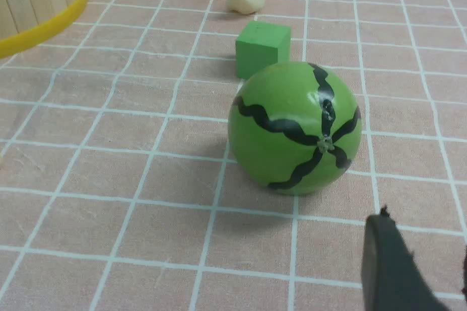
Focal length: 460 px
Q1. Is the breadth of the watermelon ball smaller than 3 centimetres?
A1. no

